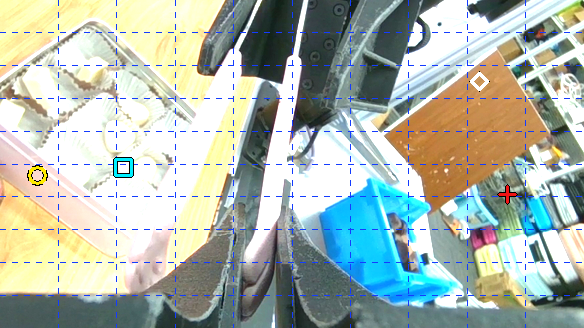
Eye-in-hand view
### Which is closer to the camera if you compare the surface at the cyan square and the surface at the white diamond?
The surface at the cyan square.

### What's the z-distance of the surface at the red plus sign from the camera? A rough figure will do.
13 feet.

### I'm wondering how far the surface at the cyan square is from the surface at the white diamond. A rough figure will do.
8 feet.

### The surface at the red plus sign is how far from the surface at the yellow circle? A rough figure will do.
14 feet.

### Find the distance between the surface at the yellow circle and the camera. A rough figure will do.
1 foot.

